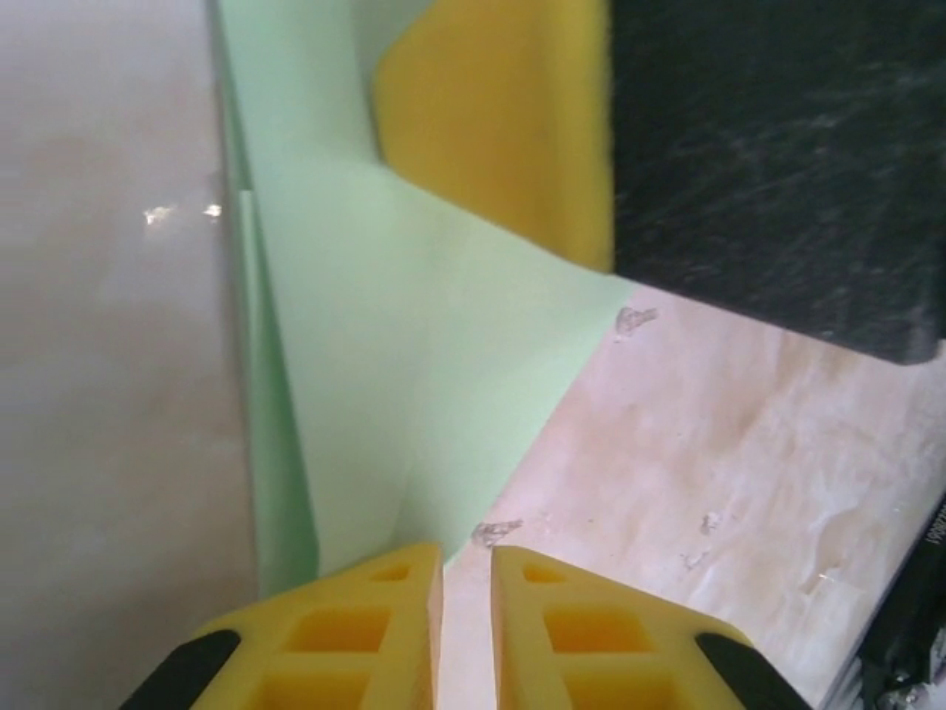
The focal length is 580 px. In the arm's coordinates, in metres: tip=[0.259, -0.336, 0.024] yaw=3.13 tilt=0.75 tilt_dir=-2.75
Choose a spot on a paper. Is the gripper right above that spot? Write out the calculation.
Paper: pixel (385, 326)
Where the gripper would land: (432, 549)
Error right in the image: about -0.008 m
Error up in the image: about 0.040 m
Image right, in the arm's axes = (cos(yaw), sin(yaw)) = (cos(3.13), sin(3.13)) = (-1.000, 0.012)
Image up, in the arm's axes = (-sin(yaw), cos(yaw)) = (-0.012, -1.000)
Move = error right * image right + error up * image up = -0.008 * (-1.000, 0.012) + 0.040 * (-0.012, -1.000) = (0.008, -0.040) m
Target = tip + move = (0.259, -0.336) + (0.008, -0.040) = (0.267, -0.376) m
Distance to move = sqrt(0.008^2 + (-0.040)^2) = 0.041 m
Lined up (within 0.02 m)? 0.041 >= 0.02, so no
